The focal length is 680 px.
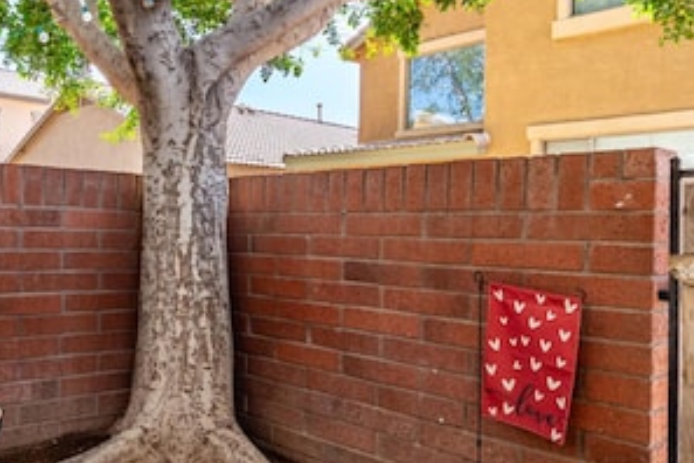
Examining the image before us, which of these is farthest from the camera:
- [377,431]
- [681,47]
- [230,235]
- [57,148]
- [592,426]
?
[57,148]

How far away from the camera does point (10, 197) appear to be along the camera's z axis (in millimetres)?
3447

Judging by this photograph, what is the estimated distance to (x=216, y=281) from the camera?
11.6 feet

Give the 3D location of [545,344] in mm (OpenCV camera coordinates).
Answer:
(716, 426, 2776)

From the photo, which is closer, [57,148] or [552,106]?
[552,106]

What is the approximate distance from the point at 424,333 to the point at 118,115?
42.7 feet

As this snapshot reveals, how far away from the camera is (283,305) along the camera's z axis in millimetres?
3780

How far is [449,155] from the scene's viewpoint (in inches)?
374

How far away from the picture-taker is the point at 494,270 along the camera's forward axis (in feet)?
9.77

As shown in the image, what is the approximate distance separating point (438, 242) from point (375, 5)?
131 inches

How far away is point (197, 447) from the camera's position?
3392 mm

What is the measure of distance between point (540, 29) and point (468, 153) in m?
1.72

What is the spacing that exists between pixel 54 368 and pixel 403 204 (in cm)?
216

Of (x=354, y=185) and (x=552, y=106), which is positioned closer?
(x=354, y=185)

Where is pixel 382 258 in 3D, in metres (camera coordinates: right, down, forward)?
(0.14, 0.13, 3.36)

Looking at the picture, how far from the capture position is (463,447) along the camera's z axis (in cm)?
306

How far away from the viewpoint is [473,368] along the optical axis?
3030 millimetres

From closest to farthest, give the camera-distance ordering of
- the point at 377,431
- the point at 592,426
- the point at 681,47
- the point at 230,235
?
1. the point at 592,426
2. the point at 377,431
3. the point at 230,235
4. the point at 681,47

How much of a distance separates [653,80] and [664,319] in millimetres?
6103

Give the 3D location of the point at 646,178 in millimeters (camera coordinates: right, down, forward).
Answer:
(1000, -186, 2604)

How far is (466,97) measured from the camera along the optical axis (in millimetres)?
10343

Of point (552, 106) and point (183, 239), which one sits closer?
point (183, 239)

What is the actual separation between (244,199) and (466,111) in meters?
6.92
